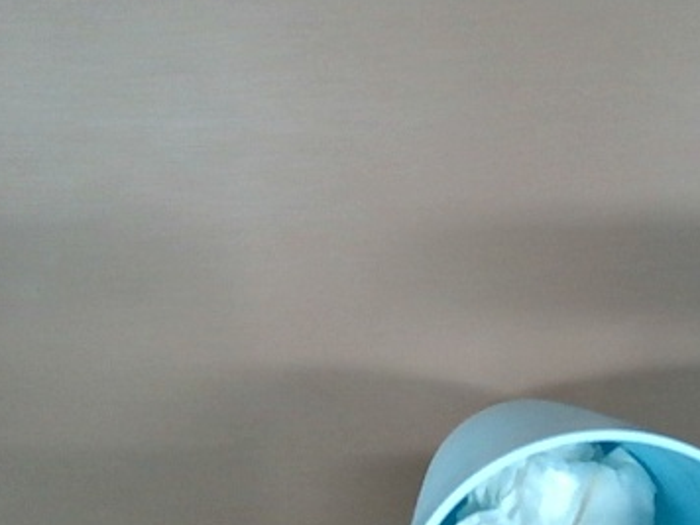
I'd like the distance from the camera to the spot at pixel (645, 14). In cm, please. Leave out the unit. 21.4
What's the camera's distance to the spot at pixel (14, 398) in cm? Leave out the unit. 24.9
What is the depth value of the spot at pixel (677, 425) in cm? Leave out the unit. 22.3
Say the depth of the spot at pixel (478, 368). In cm, please. Leave out the unit. 22.9
Can you tell how far the spot at pixel (421, 323) is from the camera in cm? Leave out the unit. 23.0
What's the distance to the spot at pixel (71, 138) from the camera position in cm? Leave out the unit. 23.9
